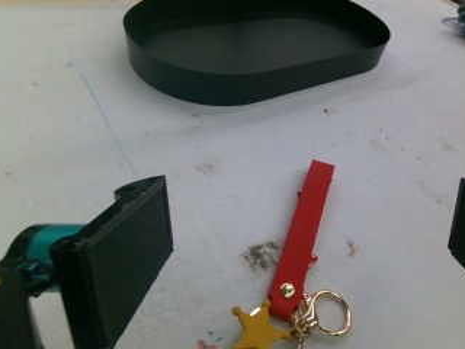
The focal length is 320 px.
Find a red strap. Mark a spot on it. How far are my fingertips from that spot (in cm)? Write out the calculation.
Where the fingertips would meet: pixel (306, 195), depth ≈ 11.4 cm
Red strap: pixel (297, 255), depth ≈ 17.7 cm
Ahead = object depth - fingertip depth = 17.7 - 11.4 = 6.3 cm
Right of the fingertips ≈ 0.0 cm
Down from the fingertips ≈ 3.8 cm
Straight-line distance = √(ahead² + right² + down²) = √(6.3² + 0.0² + 3.8²) = 7.4 cm
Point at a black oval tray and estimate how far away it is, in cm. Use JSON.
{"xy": [224, 53], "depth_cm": 31.9}
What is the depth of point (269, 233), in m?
0.19
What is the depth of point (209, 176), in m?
0.21
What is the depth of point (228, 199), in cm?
20.2
